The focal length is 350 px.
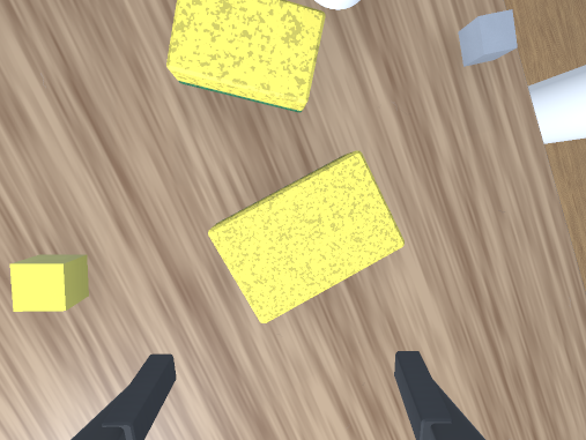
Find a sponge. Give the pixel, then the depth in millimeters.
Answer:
(308, 236), 229 millimeters

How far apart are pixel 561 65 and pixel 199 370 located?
1.206 metres

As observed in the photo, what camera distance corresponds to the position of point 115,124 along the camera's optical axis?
24.5 centimetres

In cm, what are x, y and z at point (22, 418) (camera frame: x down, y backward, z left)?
(14.3, -25.9, 19.3)

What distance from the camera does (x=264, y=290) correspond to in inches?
9.05

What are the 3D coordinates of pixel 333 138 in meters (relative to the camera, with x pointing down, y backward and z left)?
(-0.059, -0.257, -0.030)

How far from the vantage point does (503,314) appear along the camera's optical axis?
0.283m

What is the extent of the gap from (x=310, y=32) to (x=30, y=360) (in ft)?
0.958

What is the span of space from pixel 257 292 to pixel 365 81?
168 millimetres

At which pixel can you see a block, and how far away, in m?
(49,282), 0.223 m

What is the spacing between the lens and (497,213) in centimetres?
27.4

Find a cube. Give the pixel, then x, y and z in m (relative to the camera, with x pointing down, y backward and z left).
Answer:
[488, 37], at (-0.122, -0.234, -0.132)

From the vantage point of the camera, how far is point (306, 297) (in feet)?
0.763

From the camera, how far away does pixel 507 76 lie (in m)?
0.263

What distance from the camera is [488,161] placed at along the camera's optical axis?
0.882 feet

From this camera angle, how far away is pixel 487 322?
28.3 centimetres
